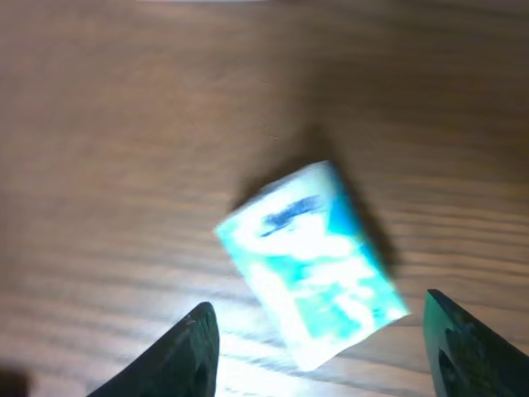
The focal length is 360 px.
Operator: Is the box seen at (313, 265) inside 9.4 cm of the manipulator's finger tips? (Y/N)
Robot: Y
